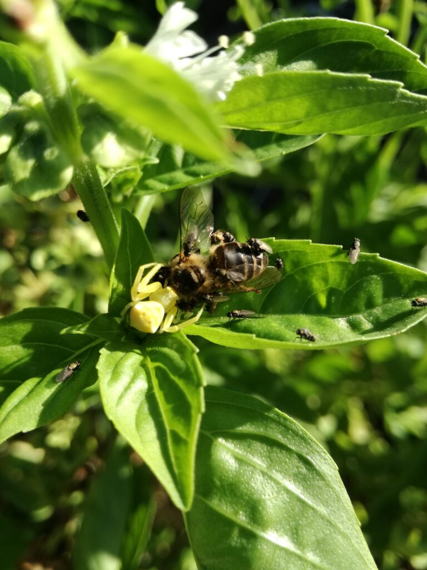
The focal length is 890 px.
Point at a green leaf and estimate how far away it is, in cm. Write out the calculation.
Position in the image: (200, 170)
Opposite edges: (138, 183), (317, 137)
Size in pixels = sqrt((317 - 138)^2 + (183 - 137)^2) = 185 px
Physical size ≈ 2.1 cm
Distance = focal length * physical size / size in pixels = 890 * 2.1 / 185 = 10.1 cm
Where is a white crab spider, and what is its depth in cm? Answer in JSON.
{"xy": [155, 304], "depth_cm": 9.6}
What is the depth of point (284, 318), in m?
0.10
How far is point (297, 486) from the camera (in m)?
0.10
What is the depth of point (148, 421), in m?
0.09
